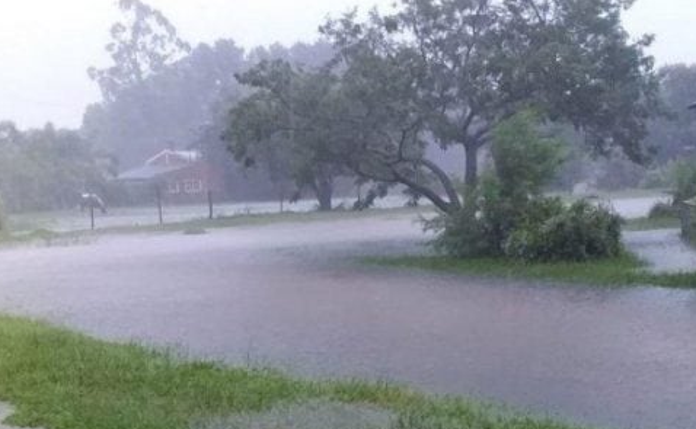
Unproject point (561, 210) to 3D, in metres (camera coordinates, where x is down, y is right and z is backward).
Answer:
(-0.08, 3.78, -18.02)

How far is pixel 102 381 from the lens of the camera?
8.54m

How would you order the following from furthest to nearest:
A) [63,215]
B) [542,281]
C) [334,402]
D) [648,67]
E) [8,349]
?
[63,215]
[648,67]
[542,281]
[8,349]
[334,402]

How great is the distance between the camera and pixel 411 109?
83.6 feet

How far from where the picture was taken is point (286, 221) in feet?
122

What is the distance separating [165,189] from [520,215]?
1394 inches

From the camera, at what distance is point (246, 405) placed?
752cm

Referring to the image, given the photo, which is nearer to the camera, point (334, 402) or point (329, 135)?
point (334, 402)

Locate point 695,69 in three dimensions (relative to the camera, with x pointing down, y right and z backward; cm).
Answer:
(-761, 1814, -5306)

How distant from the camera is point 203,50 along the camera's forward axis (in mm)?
59708

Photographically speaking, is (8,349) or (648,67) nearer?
(8,349)

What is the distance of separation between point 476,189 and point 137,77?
132 feet

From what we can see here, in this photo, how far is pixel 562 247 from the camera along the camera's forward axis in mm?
17641

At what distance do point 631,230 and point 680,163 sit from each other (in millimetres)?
3834

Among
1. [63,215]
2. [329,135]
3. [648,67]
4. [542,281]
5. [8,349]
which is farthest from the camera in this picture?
[63,215]

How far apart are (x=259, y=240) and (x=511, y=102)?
776 cm

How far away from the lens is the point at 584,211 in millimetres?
17818

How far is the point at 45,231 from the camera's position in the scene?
3609cm

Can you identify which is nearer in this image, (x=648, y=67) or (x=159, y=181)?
(x=648, y=67)

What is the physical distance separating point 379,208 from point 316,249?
2154 cm

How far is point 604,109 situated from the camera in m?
27.5

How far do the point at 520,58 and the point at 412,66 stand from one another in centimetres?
290

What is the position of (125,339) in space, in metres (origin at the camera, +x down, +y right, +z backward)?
(1.40, -2.47, -11.46)
